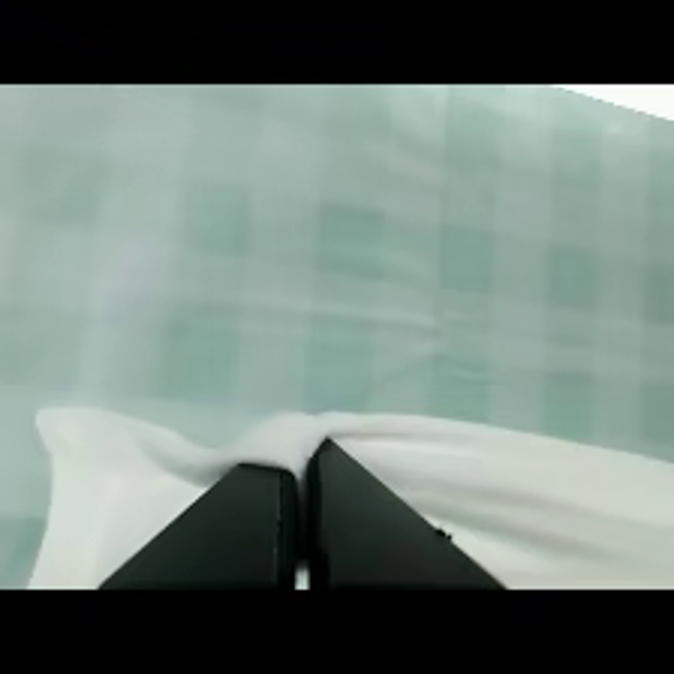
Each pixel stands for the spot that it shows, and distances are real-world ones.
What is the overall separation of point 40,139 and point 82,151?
0.065ft

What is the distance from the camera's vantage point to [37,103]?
35.1 cm

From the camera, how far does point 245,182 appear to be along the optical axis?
38.2 cm

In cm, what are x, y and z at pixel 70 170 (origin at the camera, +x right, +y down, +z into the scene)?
(-11.9, -8.8, 35.5)

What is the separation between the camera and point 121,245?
36.1 cm

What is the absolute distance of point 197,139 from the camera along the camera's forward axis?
37.6 centimetres

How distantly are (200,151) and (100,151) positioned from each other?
0.163ft

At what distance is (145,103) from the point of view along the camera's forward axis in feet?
1.206

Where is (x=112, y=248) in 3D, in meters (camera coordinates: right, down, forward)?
(-0.100, -0.050, 0.359)

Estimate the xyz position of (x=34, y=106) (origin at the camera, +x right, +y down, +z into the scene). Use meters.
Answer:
(-0.135, -0.118, 0.351)

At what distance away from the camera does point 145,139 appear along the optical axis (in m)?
0.367

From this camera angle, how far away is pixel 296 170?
0.391 metres

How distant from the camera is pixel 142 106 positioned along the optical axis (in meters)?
0.367

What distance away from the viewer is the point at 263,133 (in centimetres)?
38.7
